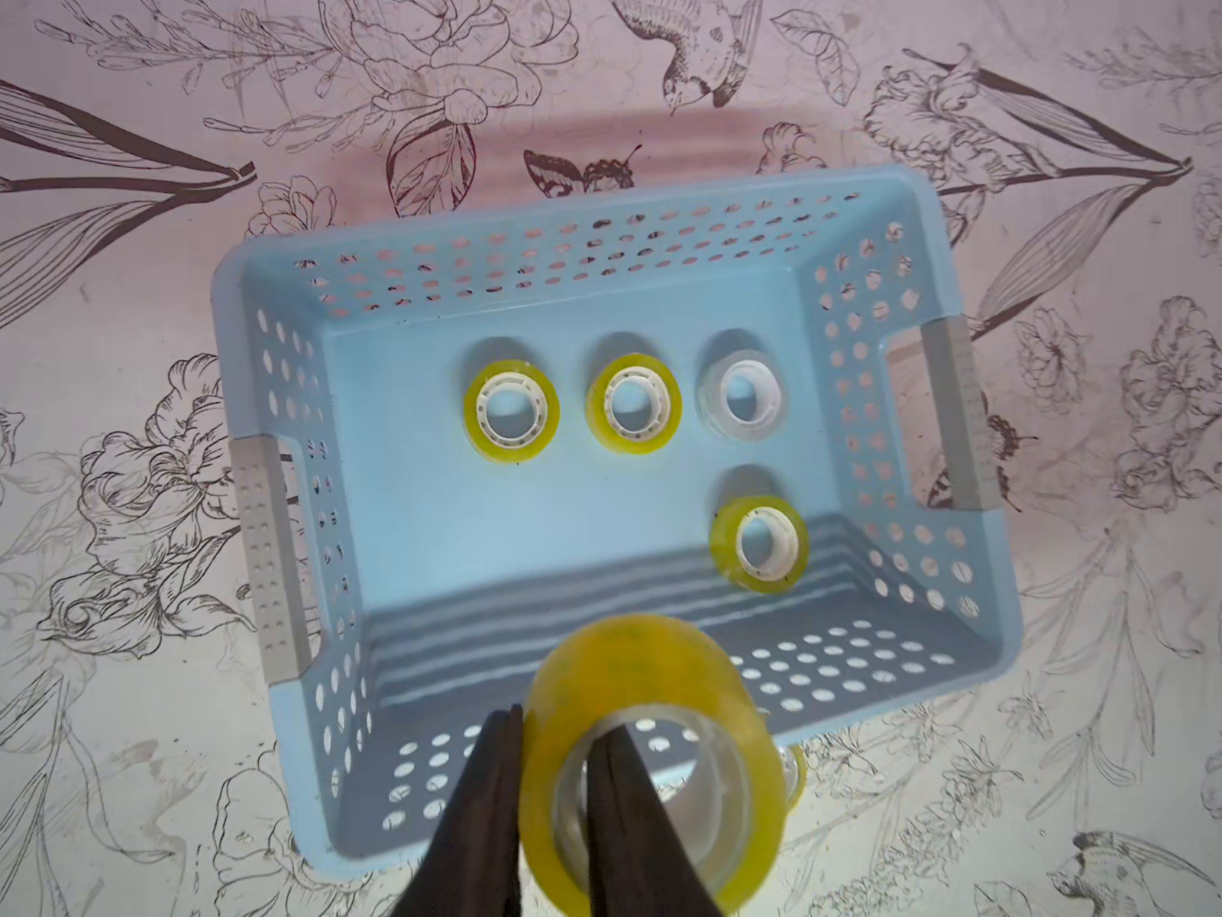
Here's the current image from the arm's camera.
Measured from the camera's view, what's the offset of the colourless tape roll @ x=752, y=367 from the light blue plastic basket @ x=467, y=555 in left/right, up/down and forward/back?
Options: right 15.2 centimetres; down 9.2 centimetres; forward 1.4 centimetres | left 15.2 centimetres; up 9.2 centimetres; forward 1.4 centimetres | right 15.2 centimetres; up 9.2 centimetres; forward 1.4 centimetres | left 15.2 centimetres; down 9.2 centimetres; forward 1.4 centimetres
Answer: right 15.2 centimetres; up 9.2 centimetres; forward 1.4 centimetres
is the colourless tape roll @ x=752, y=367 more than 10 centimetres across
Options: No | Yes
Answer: No
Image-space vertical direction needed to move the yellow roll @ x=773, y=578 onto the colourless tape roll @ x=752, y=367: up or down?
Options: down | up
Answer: up
